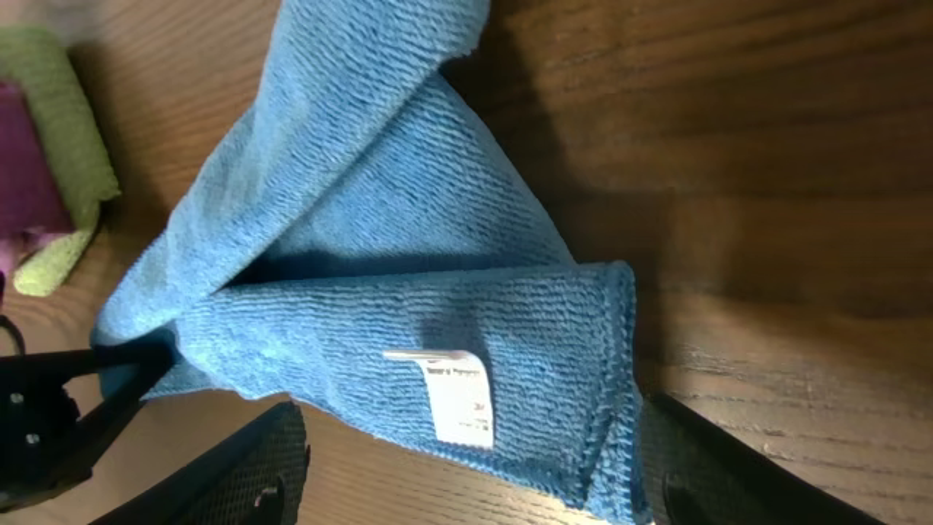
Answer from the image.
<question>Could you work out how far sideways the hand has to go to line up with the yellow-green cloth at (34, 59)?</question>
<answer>left 269 mm</answer>
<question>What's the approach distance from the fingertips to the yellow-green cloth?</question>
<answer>245 mm</answer>
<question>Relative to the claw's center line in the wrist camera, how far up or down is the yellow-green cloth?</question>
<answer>up 64 mm</answer>
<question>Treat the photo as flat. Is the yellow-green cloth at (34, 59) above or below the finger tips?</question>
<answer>above</answer>
